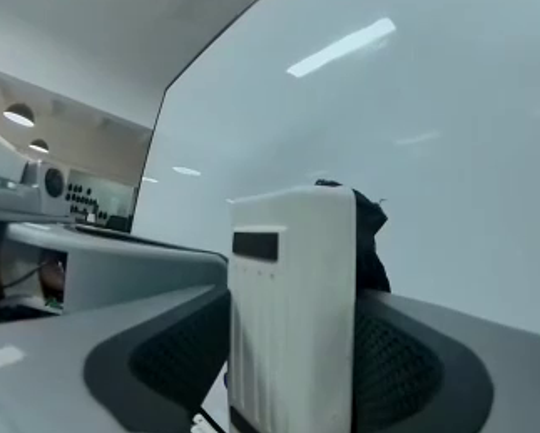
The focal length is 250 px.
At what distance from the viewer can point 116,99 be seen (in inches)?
100.86

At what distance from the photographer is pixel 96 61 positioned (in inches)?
90.34

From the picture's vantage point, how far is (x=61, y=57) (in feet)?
6.667

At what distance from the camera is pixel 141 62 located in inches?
103.85
